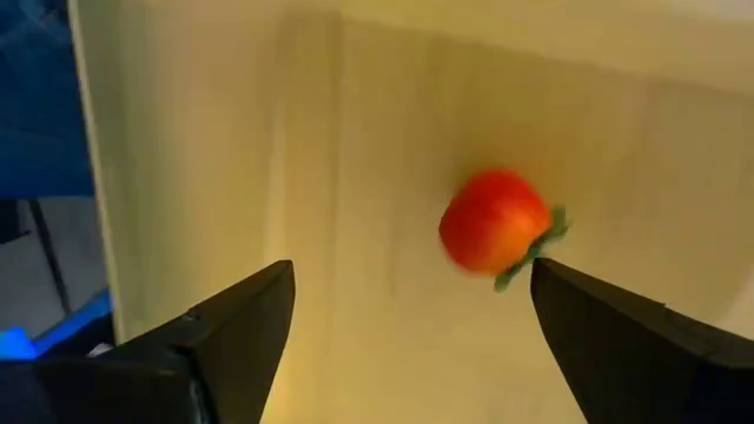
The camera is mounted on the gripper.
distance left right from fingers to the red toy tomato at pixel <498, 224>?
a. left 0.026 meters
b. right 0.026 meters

b. right 0.026 meters

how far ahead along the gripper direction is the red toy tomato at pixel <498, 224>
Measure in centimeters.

1.2 centimeters

